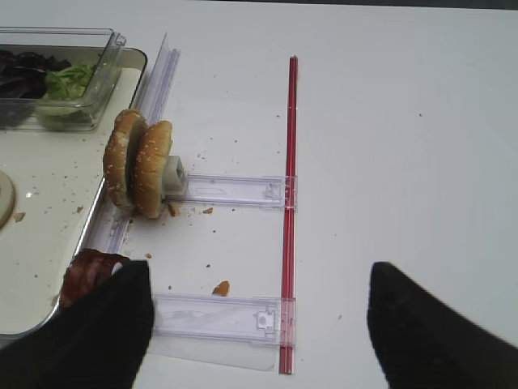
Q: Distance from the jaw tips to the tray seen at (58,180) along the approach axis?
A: Only counting the approach direction, the tray seen at (58,180) is forward of the fingertip plane by 0.29 meters.
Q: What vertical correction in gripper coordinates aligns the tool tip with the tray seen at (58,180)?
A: In the gripper's frame, the vertical correction needed to align with the tray seen at (58,180) is 0.08 meters down.
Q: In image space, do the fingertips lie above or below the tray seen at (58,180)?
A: The fingertips appear below the tray seen at (58,180) in the image.
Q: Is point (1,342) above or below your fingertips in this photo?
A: Point (1,342) appears below the fingertips in the photo.
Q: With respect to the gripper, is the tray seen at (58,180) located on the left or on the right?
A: To center on the tray seen at (58,180), the arm must translate left.
